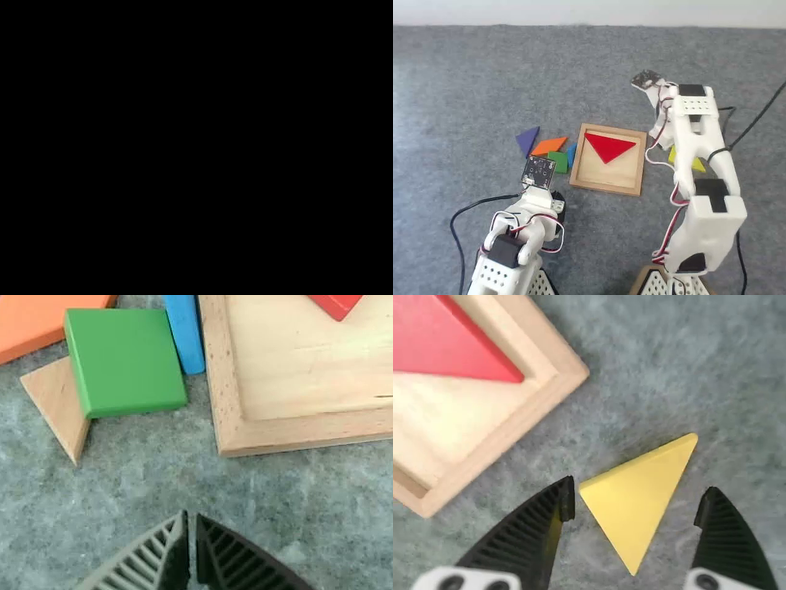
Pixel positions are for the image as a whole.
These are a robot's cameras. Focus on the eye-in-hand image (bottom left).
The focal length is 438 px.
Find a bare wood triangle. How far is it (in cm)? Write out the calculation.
Pixel: (61, 407)
Opposite edges: (44, 367), (81, 452)
Apparent span = sqrt((81 - 44)**2 + (452 - 367)**2) = 93 px
Real span ~ 3.3 cm
Distance from the camera = focal length * real span / apparent span = 438 * 3.3 / 93 = 15.5 cm
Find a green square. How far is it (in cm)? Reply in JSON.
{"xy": [123, 362], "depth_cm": 15.1}
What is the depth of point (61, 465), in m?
0.153
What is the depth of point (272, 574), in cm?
10.2
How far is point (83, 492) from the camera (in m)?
0.153
